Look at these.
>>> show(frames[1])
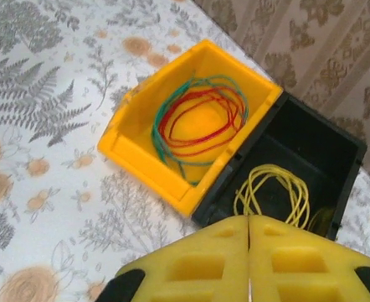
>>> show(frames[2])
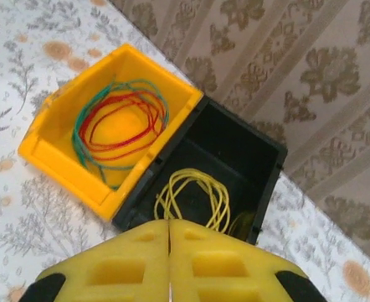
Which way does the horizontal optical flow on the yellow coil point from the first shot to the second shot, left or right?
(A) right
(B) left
B
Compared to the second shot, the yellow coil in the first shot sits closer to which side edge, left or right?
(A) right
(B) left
A
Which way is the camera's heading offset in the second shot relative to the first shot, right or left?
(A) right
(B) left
A
